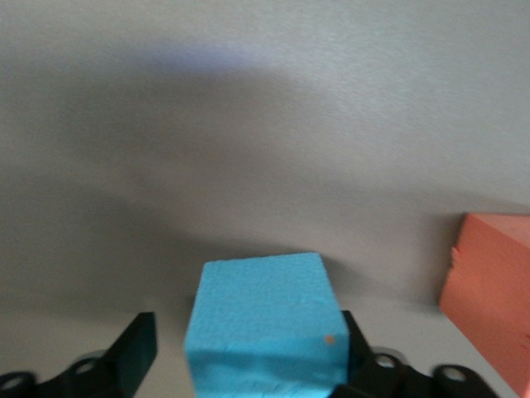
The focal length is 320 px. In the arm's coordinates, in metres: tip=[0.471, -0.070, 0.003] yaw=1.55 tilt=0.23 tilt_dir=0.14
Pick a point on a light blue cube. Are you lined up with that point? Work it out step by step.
Light blue cube: pixel (265, 324)
Spot straight below the gripper: (245, 306)
Offset right in the picture ≈ 0.008 m
Offset up in the picture ≈ 0.027 m, after correcting for the viewing angle (in raw pixels, the point is below the landing spot)
Picture right, in the arm's axes = (cos(yaw), sin(yaw)) = (cos(1.55), sin(1.55)) = (0.021, 1.000)
Picture up, in the arm's axes = (-sin(yaw), cos(yaw)) = (-1.000, 0.021)
Move = offset right × picture right + offset up × picture up = 0.008 × (0.021, 1.000) + 0.027 × (-1.000, 0.021) = (-0.027, 0.009) m
New position = tip + move = (0.471, -0.070) + (-0.027, 0.009) = (0.444, -0.061) m
Distance to move = √((-0.027)² + 0.009²) = 0.028 m
Lined up (within 0.02 m)? 0.028 ≥ 0.02, so no
